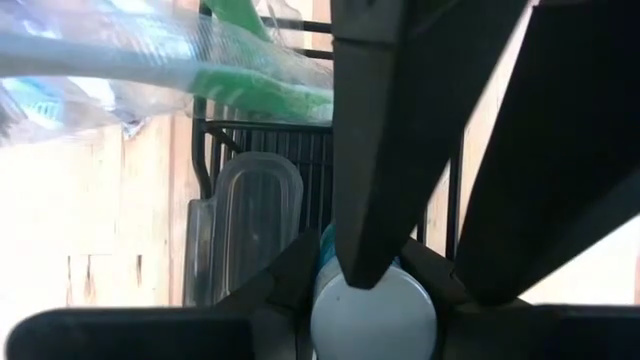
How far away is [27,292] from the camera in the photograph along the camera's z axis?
171 millimetres

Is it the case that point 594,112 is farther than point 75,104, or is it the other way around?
point 75,104

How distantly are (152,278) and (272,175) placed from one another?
12.6 cm

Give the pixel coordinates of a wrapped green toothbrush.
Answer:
(200,69)

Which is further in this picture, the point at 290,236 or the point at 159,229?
the point at 159,229

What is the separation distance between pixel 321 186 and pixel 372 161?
14.3cm

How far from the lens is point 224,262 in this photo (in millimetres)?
89

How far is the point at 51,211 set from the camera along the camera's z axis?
17.3 cm

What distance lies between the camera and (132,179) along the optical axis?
17.8 cm

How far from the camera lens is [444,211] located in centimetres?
19.4

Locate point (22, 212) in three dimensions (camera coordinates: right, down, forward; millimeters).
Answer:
(-160, 16, 172)

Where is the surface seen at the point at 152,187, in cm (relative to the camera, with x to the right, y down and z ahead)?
(-9.4, 0.2, 17.9)

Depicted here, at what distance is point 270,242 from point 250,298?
32mm

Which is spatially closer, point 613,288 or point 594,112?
point 594,112

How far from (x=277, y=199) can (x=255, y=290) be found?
0.113ft

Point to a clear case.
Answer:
(250, 230)

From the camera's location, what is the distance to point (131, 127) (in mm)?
178

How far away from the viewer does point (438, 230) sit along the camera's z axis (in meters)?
0.194

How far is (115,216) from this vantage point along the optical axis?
17.6cm
